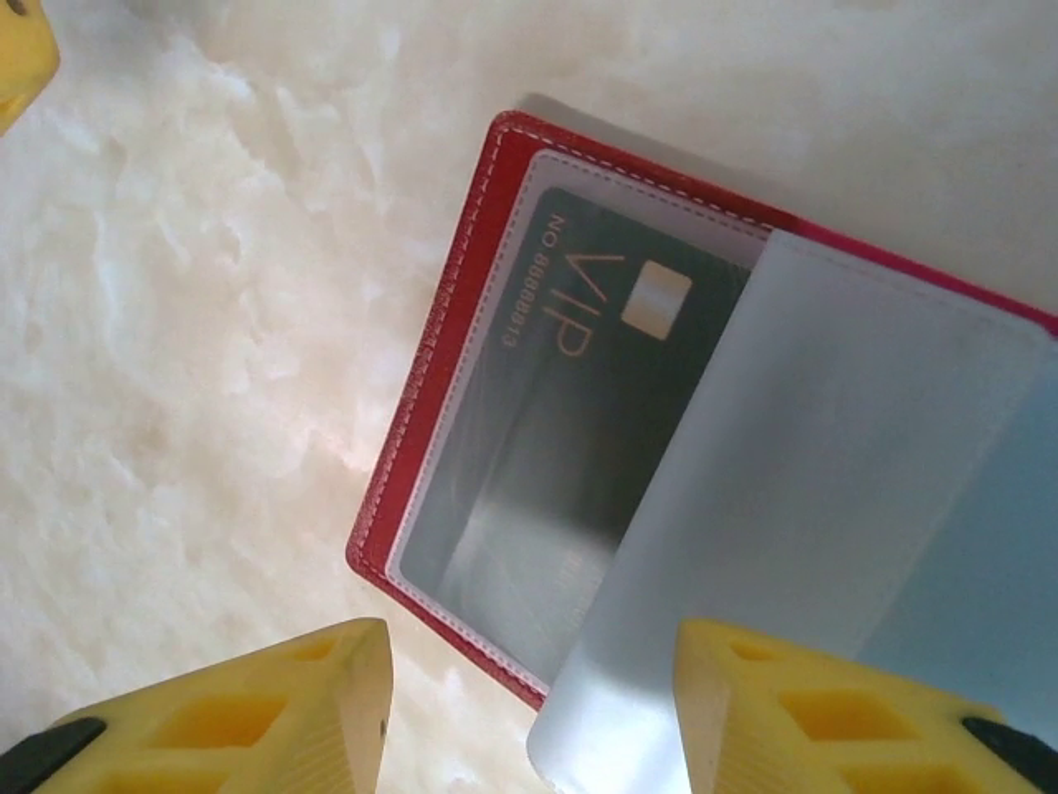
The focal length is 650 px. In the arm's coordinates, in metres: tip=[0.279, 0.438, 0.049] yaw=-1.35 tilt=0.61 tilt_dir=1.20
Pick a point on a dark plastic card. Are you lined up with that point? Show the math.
Dark plastic card: pixel (562, 414)
Going straight down, the gripper lands at: (566, 621)
Offset right in the image ≈ -0.007 m
Offset up in the image ≈ 0.031 m
Image right, in the arm's axes = (cos(yaw), sin(yaw)) = (cos(-1.35), sin(-1.35)) = (0.219, -0.976)
Image up, in the arm's axes = (-sin(yaw), cos(yaw)) = (0.976, 0.219)
Move = offset right × image right + offset up × image up = -0.007 × (0.219, -0.976) + 0.031 × (0.976, 0.219) = (0.029, 0.014) m
Goal = tip + move = (0.279, 0.438) + (0.029, 0.014) = (0.308, 0.452) m
Length of the move = √(0.029² + 0.014²) = 0.032 m
Lined up (within 0.02 m)? 0.032 ≥ 0.02, so no
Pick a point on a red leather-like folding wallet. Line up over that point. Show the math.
Red leather-like folding wallet: pixel (443, 331)
Going straight down, the gripper lands at: (566, 621)
Offset right in the image ≈ -0.036 m
Offset up in the image ≈ 0.045 m
Image right, in the arm's axes = (cos(yaw), sin(yaw)) = (cos(-1.35), sin(-1.35)) = (0.219, -0.976)
Image up, in the arm's axes = (-sin(yaw), cos(yaw)) = (0.976, 0.219)
Move = offset right × image right + offset up × image up = -0.036 × (0.219, -0.976) + 0.045 × (0.976, 0.219) = (0.036, 0.045) m
Goal = tip + move = (0.279, 0.438) + (0.036, 0.045) = (0.315, 0.483) m
Length of the move = √(0.036² + 0.045²) = 0.058 m
Lined up to begin with (within 0.02 m)? 0.058 ≥ 0.02, so no
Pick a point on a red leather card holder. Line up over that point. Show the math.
Red leather card holder: pixel (438, 364)
Going straight down, the gripper lands at: (566, 621)
Offset right in the image ≈ -0.037 m
Offset up in the image ≈ 0.038 m
Image right, in the arm's axes = (cos(yaw), sin(yaw)) = (cos(-1.35), sin(-1.35)) = (0.219, -0.976)
Image up, in the arm's axes = (-sin(yaw), cos(yaw)) = (0.976, 0.219)
Move = offset right × image right + offset up × image up = -0.037 × (0.219, -0.976) + 0.038 × (0.976, 0.219) = (0.029, 0.044) m
Goal = tip + move = (0.279, 0.438) + (0.029, 0.044) = (0.308, 0.482) m
Length of the move = √(0.029² + 0.044²) = 0.053 m
Lined up to begin with (within 0.02 m)? 0.053 ≥ 0.02, so no
